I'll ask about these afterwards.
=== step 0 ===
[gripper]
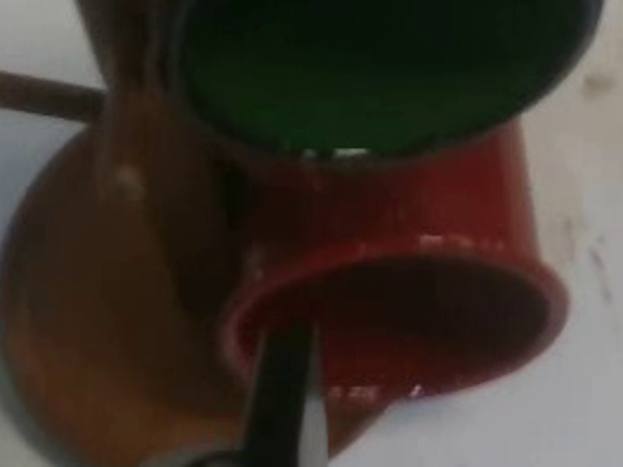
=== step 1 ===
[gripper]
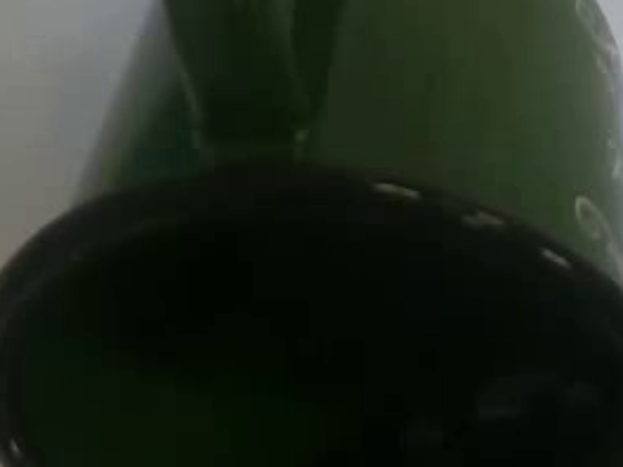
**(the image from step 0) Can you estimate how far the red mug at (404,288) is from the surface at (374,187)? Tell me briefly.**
The distance is about 8.5 cm.

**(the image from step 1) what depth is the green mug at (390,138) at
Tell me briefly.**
About 15.1 cm from the camera.

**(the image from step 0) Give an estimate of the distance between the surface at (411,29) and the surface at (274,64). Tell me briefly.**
It comes to 3.2 cm.

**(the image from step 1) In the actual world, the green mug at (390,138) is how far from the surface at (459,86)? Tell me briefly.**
1.8 cm or so.

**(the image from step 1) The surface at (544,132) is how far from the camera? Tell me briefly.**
The surface at (544,132) sits about 16.8 cm away.

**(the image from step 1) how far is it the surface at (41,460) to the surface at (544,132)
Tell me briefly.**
About 7.6 cm apart.

